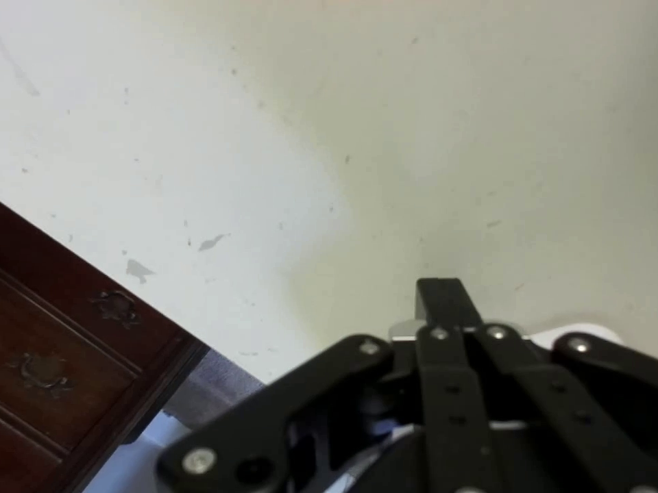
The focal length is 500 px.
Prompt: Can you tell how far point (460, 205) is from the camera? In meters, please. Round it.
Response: 0.16 meters

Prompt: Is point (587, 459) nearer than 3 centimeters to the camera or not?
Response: No

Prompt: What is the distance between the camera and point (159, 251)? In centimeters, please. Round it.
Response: 20 centimeters

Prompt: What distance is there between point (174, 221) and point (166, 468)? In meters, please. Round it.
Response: 0.12 meters

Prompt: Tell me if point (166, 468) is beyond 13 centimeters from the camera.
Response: No

